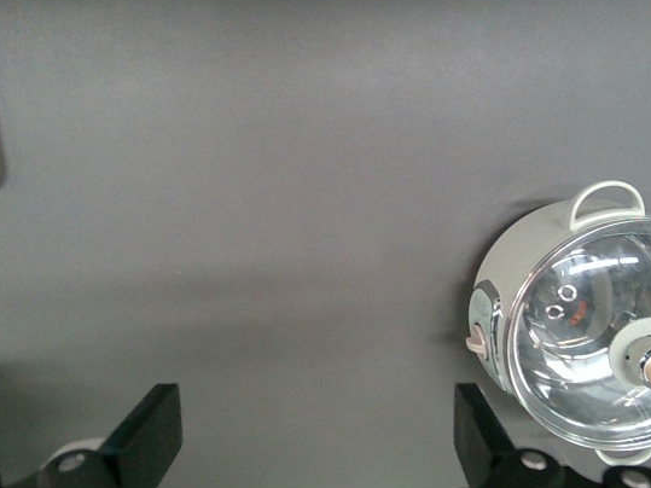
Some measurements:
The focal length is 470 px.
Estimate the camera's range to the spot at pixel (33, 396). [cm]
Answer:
About 63.5cm from the camera.
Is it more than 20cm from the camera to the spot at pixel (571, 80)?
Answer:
Yes.
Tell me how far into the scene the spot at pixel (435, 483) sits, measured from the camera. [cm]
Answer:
That's 64.6cm.
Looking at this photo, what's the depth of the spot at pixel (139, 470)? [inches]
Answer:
I'd say 4.9in.
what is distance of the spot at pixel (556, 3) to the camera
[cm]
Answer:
About 50.4cm.
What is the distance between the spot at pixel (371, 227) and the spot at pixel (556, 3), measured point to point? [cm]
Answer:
32.6cm
